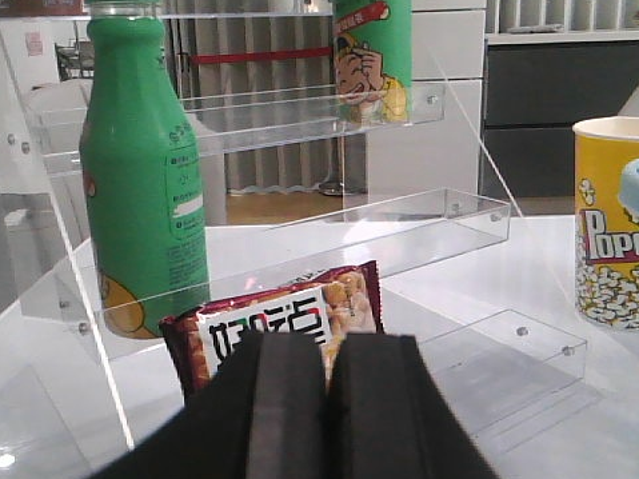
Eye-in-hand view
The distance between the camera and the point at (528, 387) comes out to 20.1 in.
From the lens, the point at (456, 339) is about 23.4 in away.
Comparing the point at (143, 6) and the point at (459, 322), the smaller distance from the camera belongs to the point at (143, 6).
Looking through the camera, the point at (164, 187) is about 14.4 in away.
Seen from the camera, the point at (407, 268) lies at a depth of 19.4 in.
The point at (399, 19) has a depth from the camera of 20.8 in.
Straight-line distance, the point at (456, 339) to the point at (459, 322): 1.5 in.
